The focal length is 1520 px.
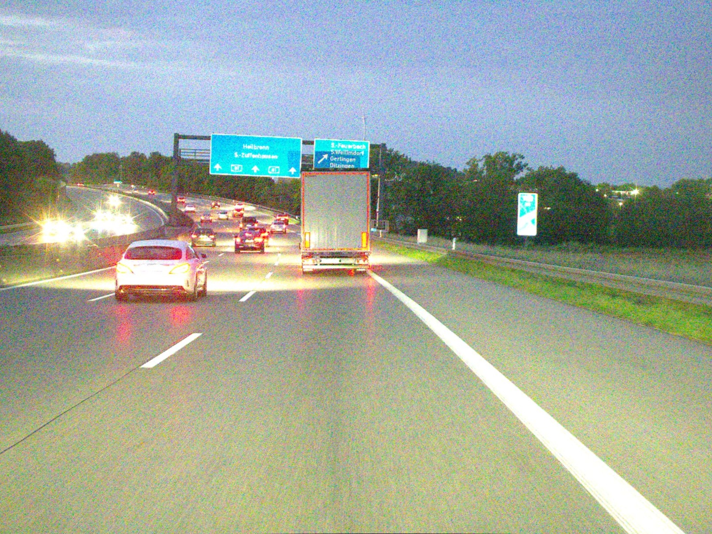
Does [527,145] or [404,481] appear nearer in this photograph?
[404,481]

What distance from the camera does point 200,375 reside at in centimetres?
1672

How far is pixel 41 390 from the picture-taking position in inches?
595

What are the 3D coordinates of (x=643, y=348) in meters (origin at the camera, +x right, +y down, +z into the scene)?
(3.99, 1.12, 21.10)

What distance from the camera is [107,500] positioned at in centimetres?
888

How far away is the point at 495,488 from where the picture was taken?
939 centimetres

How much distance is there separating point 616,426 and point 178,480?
425 centimetres

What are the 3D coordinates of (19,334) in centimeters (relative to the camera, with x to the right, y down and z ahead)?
(-512, 102, 2326)

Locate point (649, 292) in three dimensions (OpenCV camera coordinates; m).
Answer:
(6.26, 0.55, 32.51)

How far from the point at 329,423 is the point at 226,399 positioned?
1.97 meters

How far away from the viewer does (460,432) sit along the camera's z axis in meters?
12.0

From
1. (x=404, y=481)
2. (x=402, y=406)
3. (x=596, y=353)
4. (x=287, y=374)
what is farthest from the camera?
(x=596, y=353)

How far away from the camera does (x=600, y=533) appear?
787 cm

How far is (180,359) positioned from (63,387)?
3.66 metres

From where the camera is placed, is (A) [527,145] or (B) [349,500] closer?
(B) [349,500]

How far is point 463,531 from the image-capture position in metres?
7.93

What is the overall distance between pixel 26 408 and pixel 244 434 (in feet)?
8.66

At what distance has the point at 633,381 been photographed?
16.4 metres

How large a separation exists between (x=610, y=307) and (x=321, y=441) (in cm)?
2089

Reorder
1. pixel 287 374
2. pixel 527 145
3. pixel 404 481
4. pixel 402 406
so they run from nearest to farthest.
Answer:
pixel 404 481, pixel 402 406, pixel 287 374, pixel 527 145

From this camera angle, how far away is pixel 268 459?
10520 millimetres

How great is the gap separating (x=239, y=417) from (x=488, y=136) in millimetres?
42880

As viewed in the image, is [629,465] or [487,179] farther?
[487,179]
